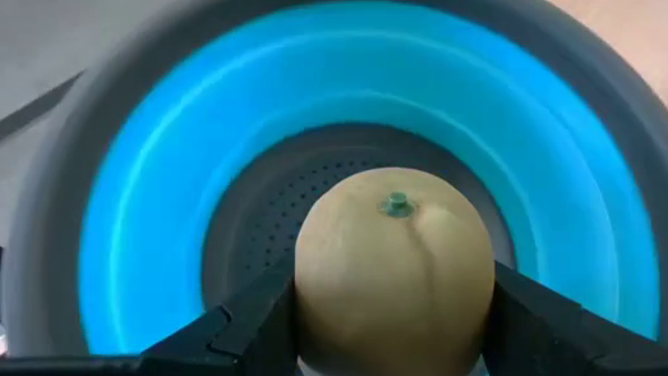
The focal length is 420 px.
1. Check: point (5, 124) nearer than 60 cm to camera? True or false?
false
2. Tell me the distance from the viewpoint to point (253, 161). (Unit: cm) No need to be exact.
Roughly 20 cm.
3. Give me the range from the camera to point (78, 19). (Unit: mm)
Close to 1555 mm.
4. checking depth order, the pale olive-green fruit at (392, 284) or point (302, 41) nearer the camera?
the pale olive-green fruit at (392, 284)
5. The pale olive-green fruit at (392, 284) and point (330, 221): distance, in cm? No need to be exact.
Around 2 cm.
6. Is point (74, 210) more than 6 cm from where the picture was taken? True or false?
true
